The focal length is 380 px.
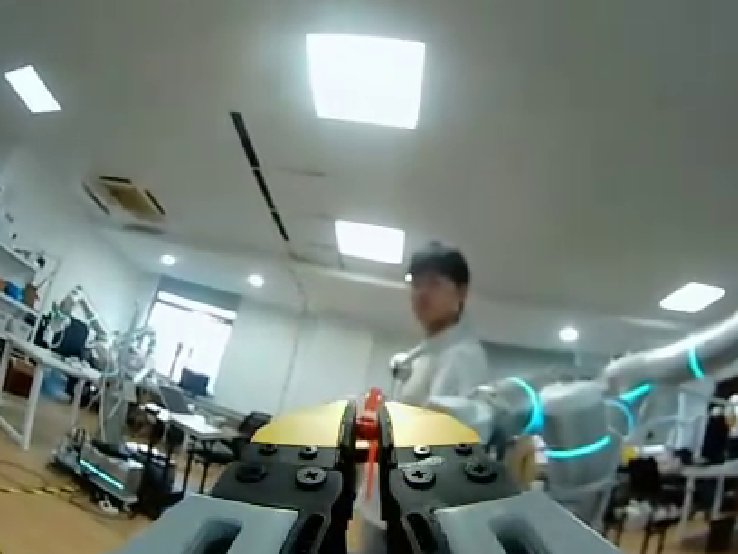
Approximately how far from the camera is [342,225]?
10.627 feet

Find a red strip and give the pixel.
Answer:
[369, 426]

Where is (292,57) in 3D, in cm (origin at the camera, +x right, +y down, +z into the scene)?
(-40.8, -113.9, 173.7)

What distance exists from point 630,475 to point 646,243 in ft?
6.230

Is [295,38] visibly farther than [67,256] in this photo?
No

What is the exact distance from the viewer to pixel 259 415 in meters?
2.888

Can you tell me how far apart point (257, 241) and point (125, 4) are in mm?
2769

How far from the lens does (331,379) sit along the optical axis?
5052mm

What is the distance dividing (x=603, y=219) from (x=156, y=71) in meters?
3.316

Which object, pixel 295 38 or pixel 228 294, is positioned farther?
pixel 228 294

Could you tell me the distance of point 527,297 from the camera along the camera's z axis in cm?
401.8

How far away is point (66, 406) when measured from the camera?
3.404m

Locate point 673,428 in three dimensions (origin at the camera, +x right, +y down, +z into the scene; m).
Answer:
(4.165, 2.231, 3.751)

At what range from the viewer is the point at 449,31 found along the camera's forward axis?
1.464 metres

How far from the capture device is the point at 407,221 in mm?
3072

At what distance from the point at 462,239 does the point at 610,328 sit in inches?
108.01

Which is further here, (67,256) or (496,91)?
(67,256)

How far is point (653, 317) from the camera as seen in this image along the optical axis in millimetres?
3905
